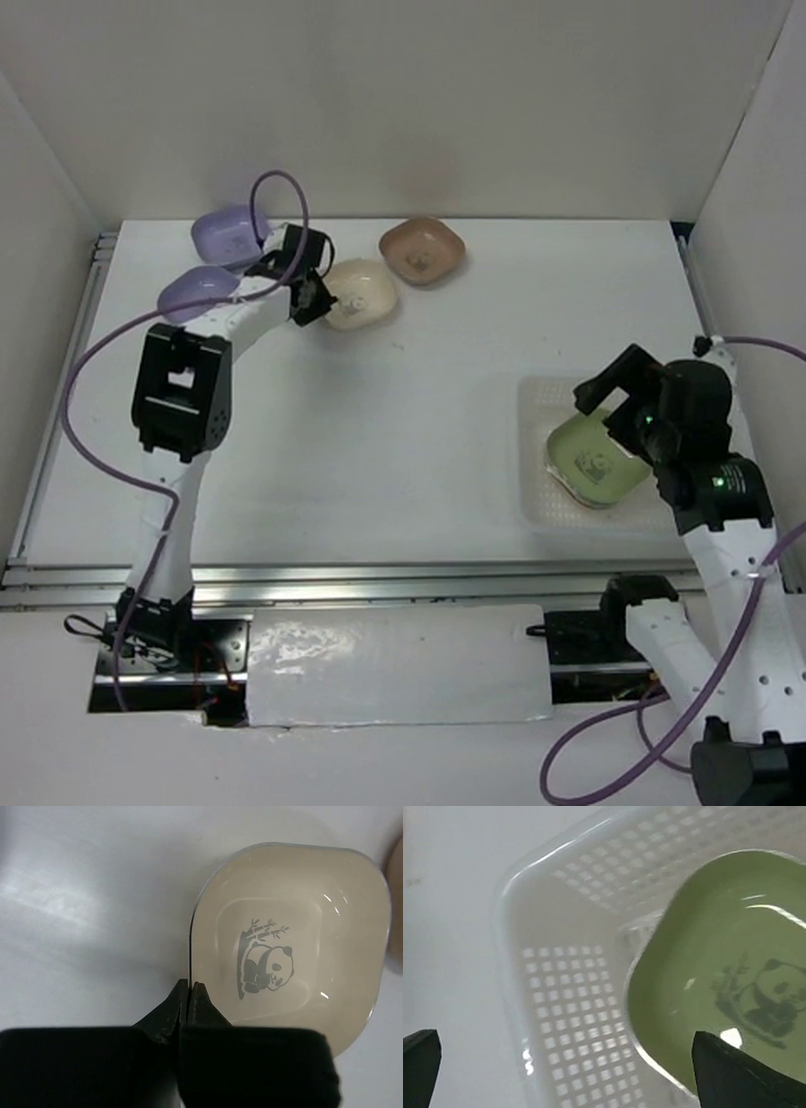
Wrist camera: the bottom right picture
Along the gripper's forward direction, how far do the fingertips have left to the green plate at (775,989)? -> 9.6 centimetres
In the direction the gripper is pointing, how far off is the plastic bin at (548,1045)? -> 7.5 centimetres
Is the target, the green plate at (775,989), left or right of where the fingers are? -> right
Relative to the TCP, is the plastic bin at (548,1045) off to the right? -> no
